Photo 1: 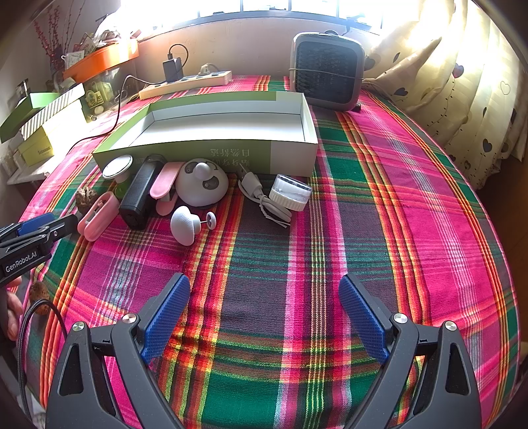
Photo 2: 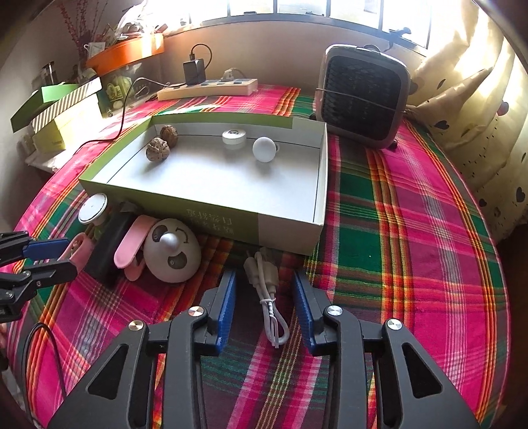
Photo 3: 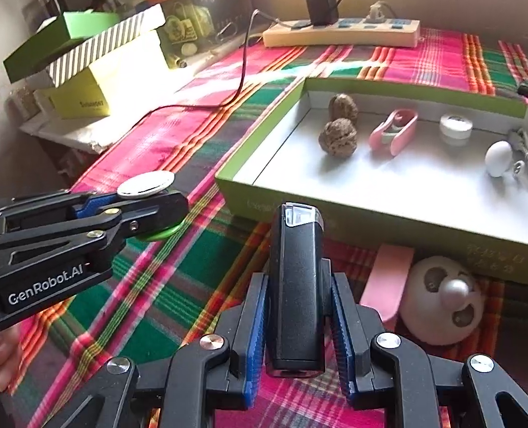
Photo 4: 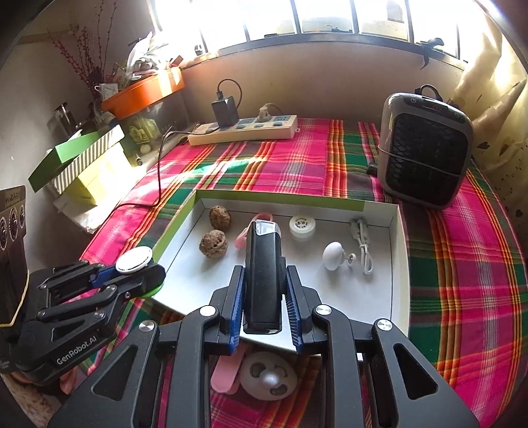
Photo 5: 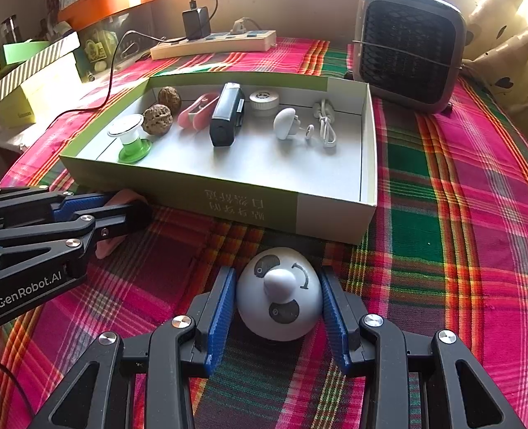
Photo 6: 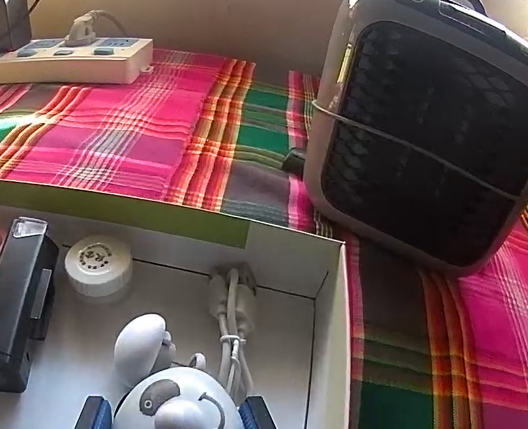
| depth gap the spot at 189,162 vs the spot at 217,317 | 10 centimeters |
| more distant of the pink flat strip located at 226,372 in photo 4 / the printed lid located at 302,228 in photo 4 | the printed lid |
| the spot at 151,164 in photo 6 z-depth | 23 centimeters |
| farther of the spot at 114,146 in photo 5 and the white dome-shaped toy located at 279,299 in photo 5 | the spot at 114,146 in photo 5 |
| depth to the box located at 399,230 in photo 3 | 14 centimeters |
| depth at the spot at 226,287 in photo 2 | 10 centimeters |
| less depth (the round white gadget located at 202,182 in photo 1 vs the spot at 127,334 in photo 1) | the spot at 127,334 in photo 1 |
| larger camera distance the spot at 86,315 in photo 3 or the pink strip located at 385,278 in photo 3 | the spot at 86,315 in photo 3 |
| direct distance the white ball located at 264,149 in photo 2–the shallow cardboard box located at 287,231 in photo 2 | 10 centimeters |
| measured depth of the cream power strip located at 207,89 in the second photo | 38 centimeters |
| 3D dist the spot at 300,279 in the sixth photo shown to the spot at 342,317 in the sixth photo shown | 4 centimeters |
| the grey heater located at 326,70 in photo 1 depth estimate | 24 centimeters |
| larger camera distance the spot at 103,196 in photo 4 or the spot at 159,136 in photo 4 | the spot at 159,136 in photo 4 |
